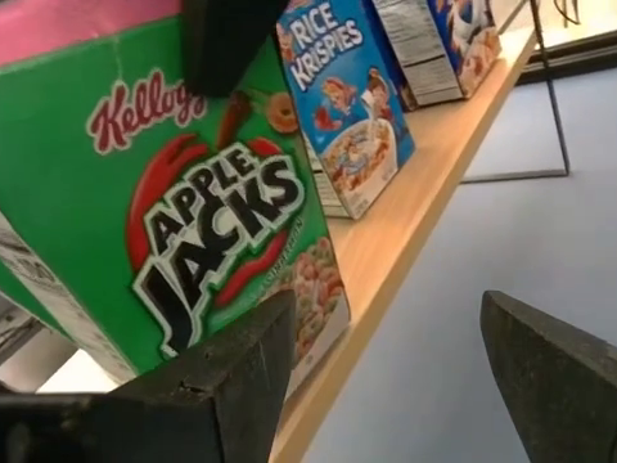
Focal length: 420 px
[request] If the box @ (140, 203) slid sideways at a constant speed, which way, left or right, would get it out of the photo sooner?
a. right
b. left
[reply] b
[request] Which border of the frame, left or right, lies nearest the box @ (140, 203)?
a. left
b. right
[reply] a
